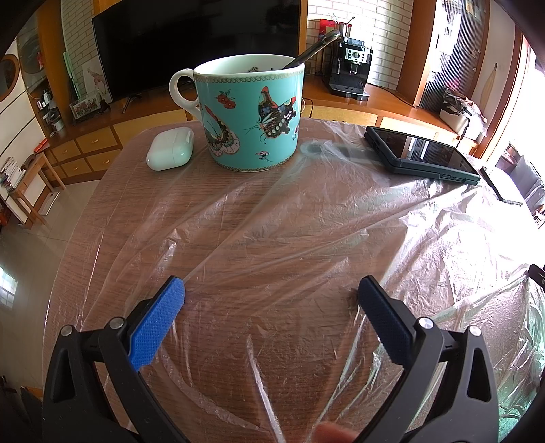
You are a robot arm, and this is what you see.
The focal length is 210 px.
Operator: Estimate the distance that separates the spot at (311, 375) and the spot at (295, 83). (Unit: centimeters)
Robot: 17.4 cm.
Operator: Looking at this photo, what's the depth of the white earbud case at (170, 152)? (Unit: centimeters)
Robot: 16.2 cm.
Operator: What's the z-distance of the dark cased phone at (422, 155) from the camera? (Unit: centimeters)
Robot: 16.9 cm.
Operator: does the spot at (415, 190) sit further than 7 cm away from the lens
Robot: Yep.
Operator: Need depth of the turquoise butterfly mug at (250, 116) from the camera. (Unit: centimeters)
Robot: 12.5 cm.
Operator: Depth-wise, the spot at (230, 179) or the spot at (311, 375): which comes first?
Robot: The spot at (311, 375).
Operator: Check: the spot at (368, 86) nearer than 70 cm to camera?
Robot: Nope.
